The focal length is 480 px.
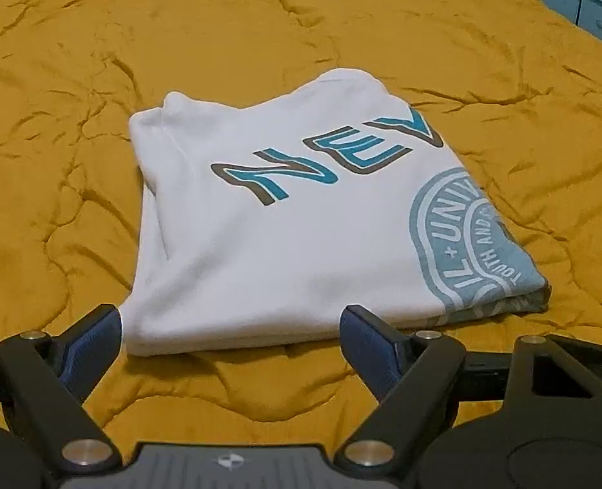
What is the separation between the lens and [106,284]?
272 mm

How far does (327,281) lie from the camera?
24.8cm

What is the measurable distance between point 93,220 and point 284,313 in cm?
17.4

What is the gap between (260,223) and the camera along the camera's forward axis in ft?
0.93

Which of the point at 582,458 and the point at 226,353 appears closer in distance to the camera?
the point at 582,458

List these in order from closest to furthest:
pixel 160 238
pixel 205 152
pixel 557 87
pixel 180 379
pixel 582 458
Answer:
pixel 582 458 → pixel 180 379 → pixel 160 238 → pixel 205 152 → pixel 557 87

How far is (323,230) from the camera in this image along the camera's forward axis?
28.1 centimetres

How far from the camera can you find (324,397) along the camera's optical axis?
21.5 cm

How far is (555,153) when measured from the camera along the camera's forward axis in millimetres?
408

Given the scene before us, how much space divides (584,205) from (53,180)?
17.45 inches

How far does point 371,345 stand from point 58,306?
204mm

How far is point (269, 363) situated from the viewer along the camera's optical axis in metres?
0.23

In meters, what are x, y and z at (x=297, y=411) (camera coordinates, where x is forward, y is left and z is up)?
(0.209, 0.000, -0.076)

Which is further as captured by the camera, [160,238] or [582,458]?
[160,238]

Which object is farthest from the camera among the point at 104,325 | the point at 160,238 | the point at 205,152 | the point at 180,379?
the point at 205,152

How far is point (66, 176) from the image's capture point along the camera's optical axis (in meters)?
0.38

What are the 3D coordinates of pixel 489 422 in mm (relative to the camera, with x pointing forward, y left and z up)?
(69, -31, -29)

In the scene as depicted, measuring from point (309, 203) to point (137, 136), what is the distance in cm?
14.7

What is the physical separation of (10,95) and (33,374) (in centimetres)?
58.5

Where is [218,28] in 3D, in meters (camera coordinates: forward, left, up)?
(0.723, 0.130, 0.356)

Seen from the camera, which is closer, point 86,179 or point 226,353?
point 226,353

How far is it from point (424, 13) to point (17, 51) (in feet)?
2.41

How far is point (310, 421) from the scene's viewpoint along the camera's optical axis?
0.21 meters
